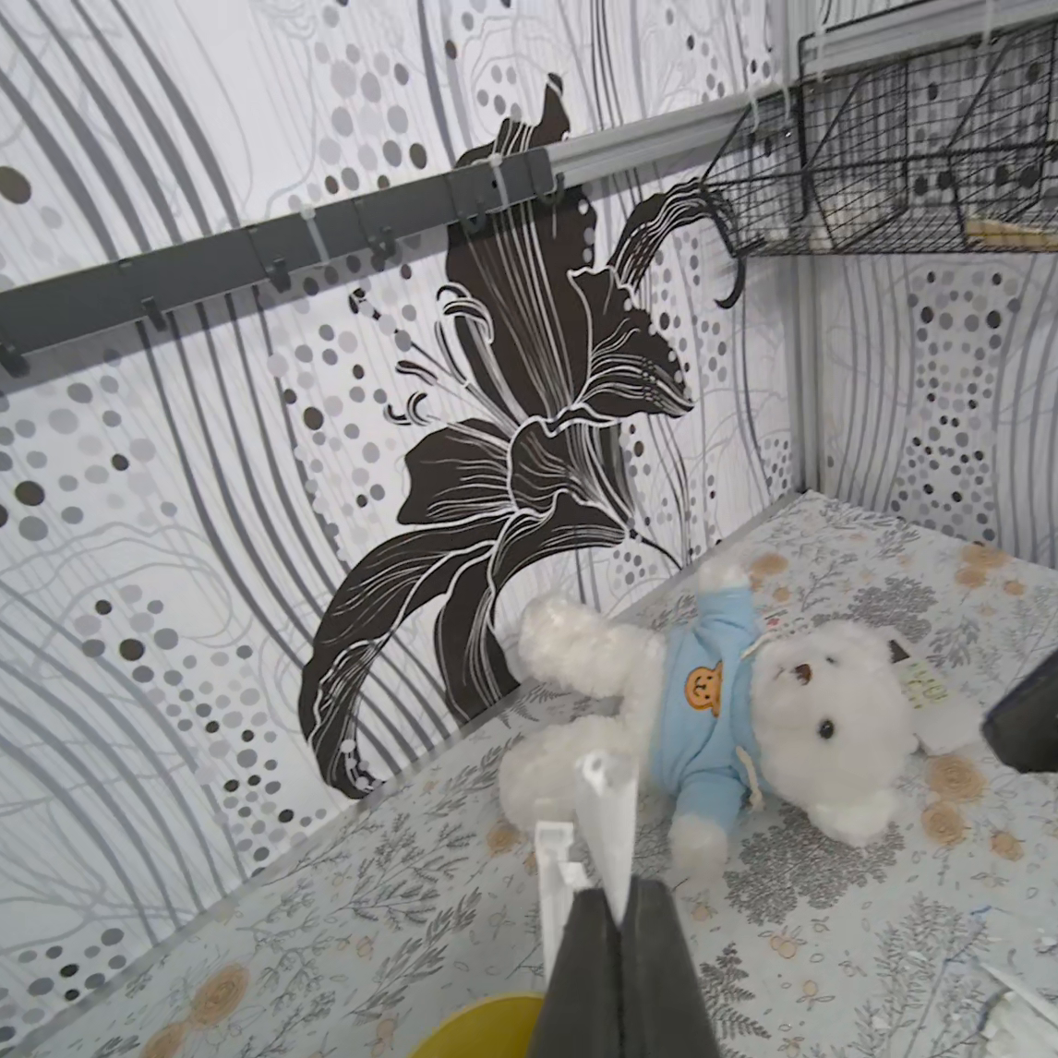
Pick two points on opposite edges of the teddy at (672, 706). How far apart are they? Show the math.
Physical span ≈ 30.0 cm
Edges: (517, 665), (901, 768)
Apparent span = √((901 − 517)² + (768 − 665)²) = 398 px
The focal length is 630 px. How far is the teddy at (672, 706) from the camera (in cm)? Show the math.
Depth = focal length × physical span / apparent span = 630 × 30.0 / 398 = 47.5 cm
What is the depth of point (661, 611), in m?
0.71
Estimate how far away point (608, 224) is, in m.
0.58
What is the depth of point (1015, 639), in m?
0.57
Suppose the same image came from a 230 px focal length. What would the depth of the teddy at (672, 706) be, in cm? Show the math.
Depth = focal length × physical span / apparent span = 230 × 30.0 / 398 = 17.3 cm
